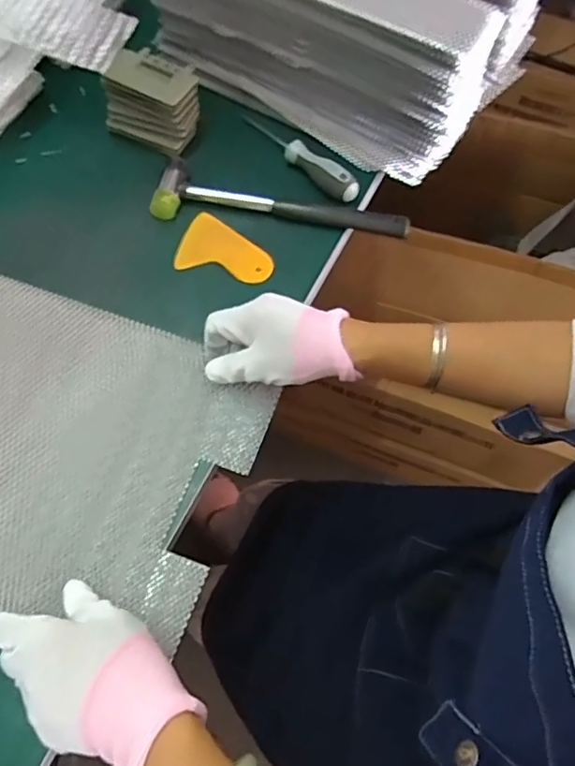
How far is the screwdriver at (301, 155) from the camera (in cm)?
57.0
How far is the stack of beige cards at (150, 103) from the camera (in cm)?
56.9
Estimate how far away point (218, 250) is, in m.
0.536
